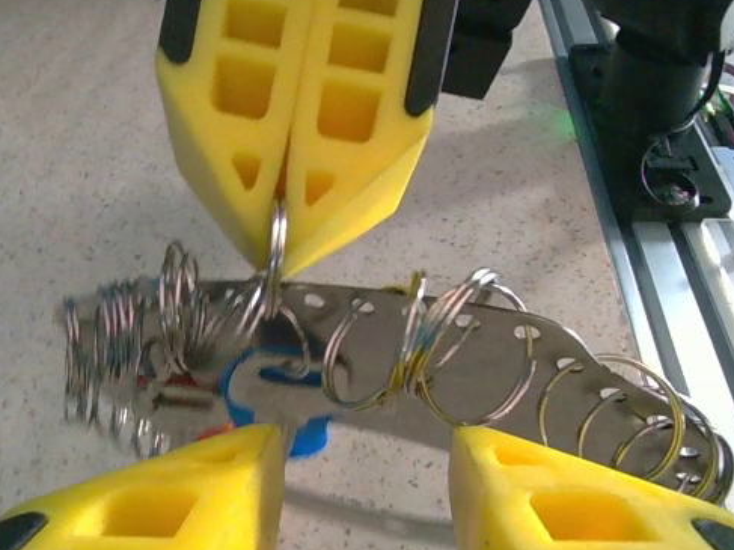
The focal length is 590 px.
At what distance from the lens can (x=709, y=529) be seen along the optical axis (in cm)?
6.4

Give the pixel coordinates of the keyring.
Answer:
(480, 363)

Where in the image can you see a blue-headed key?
[270,412]

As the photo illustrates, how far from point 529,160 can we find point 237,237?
13.39 inches

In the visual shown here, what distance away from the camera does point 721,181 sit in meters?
0.374

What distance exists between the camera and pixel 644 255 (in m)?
0.350

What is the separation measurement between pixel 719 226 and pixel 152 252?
35.2 cm

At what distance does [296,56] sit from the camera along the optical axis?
0.331ft

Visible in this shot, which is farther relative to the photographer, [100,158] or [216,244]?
[100,158]

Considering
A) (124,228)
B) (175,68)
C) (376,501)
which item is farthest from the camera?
(124,228)

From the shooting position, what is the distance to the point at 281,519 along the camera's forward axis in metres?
0.264

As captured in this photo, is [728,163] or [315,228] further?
[728,163]

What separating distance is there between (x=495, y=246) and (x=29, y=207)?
318 millimetres

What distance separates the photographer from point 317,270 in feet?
1.155

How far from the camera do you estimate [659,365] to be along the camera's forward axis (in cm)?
30.3

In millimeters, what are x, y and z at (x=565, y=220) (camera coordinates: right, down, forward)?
(125, -34, 370)

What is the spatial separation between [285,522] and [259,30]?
22.2 centimetres

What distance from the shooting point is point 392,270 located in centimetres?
35.0

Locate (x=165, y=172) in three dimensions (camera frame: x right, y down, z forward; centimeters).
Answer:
(-14.5, -7.4, 41.6)
